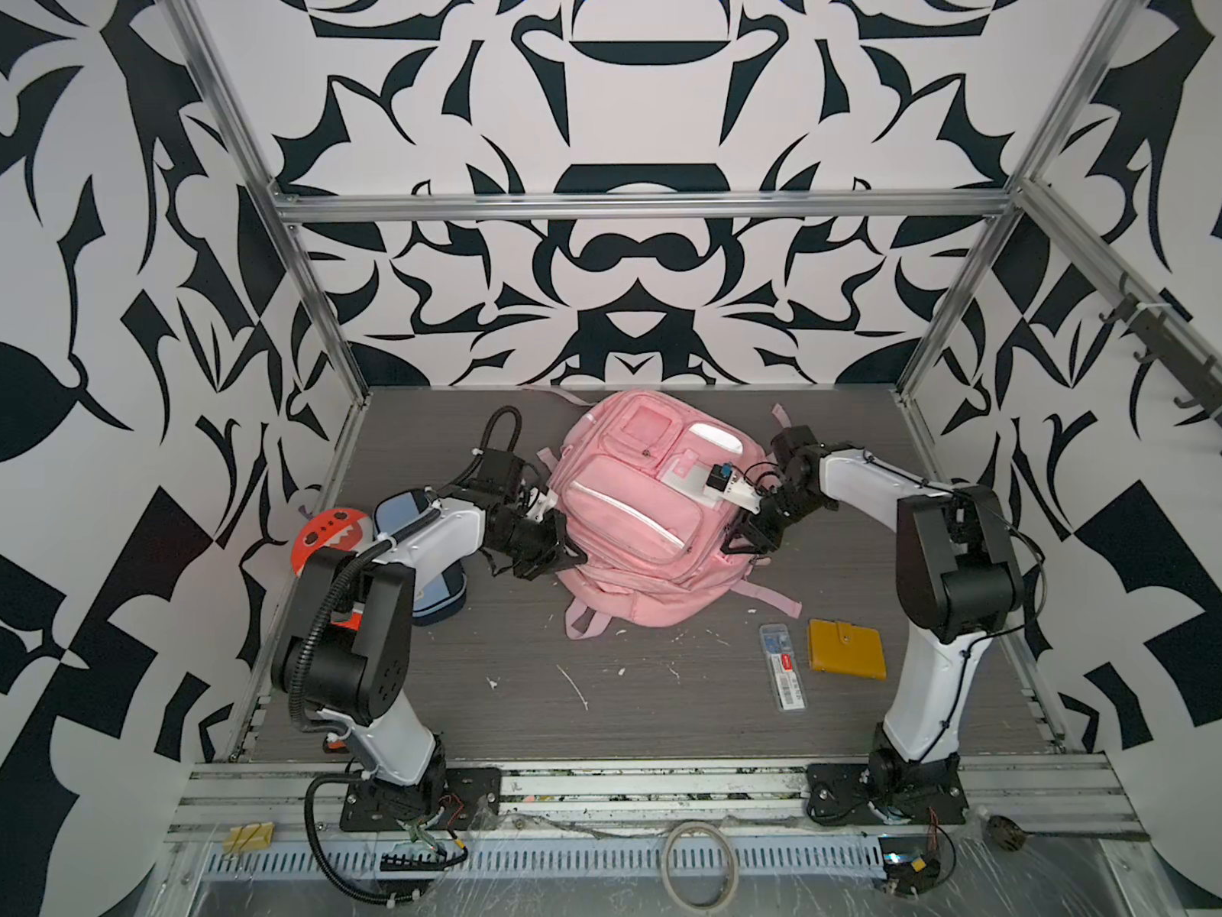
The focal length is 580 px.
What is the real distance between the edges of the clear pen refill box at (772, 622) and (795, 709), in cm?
12.5
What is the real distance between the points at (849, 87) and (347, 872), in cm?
124.7
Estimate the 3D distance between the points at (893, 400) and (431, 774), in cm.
111.6
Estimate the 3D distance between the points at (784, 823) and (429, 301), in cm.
103.1
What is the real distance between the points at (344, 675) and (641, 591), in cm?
49.5
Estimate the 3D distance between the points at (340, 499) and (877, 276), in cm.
109.2
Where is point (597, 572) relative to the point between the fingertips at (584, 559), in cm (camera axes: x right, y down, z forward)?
2.1, 1.5, -2.4
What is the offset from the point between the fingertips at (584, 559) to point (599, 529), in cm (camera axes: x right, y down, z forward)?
2.2, -4.5, 0.7
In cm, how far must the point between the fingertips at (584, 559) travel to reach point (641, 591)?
10.0
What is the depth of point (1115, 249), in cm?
77.7
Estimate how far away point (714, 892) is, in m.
0.696
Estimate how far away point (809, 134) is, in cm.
89.5
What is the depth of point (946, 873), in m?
0.700
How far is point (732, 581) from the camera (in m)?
0.942
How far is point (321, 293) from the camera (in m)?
1.094
